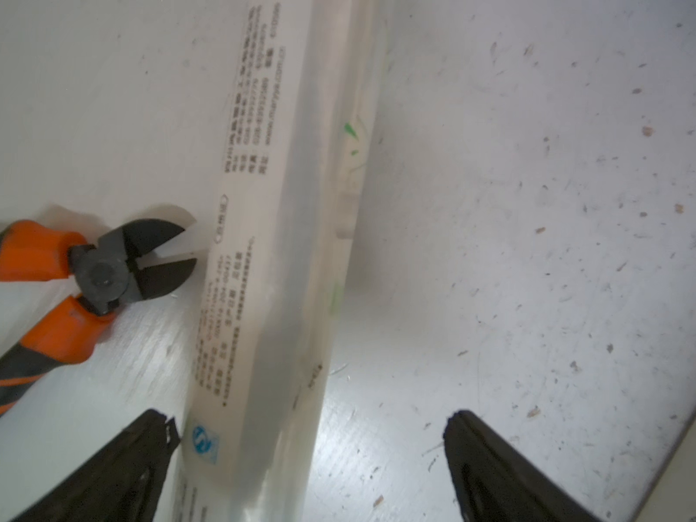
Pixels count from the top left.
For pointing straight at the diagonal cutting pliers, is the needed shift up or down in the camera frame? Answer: up
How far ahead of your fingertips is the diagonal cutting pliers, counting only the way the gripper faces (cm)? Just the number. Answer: 2.5
